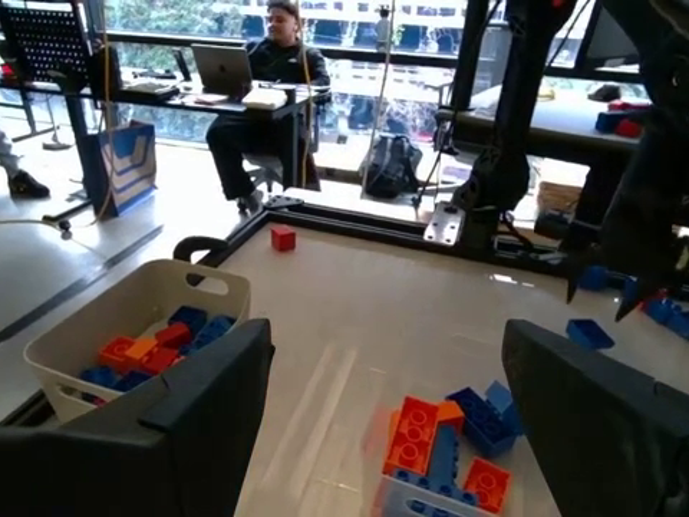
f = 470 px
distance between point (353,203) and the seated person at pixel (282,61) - 1.8 metres.
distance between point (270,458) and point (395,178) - 3.0 metres.
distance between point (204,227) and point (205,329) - 2.3 metres.
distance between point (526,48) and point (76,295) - 2.1 metres.
